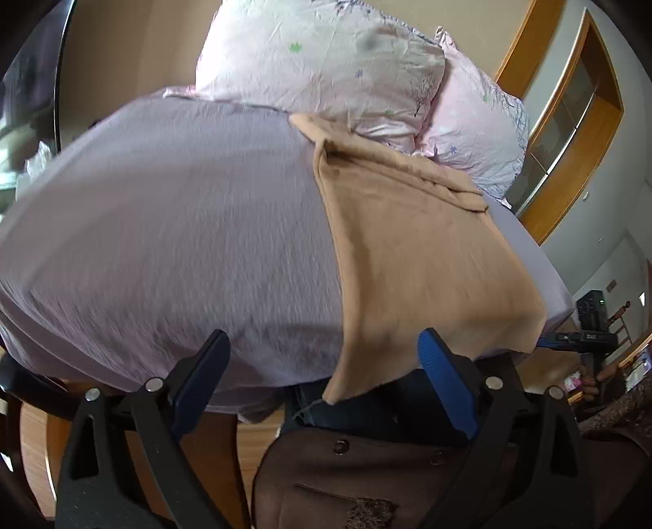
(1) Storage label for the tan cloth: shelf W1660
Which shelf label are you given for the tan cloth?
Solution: The tan cloth goes to shelf W1660.
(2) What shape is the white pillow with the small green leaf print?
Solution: It is roughly rectangular with soft, rounded edges.
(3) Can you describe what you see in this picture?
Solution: A bed with a greyish-purple sheet has two patterned pillows at its far end and a tan cloth draped over it, with black and blue gripper parts in the foreground.
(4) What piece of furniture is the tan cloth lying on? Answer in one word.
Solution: Bed
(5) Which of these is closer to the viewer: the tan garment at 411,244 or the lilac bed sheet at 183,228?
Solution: lilac bed sheet
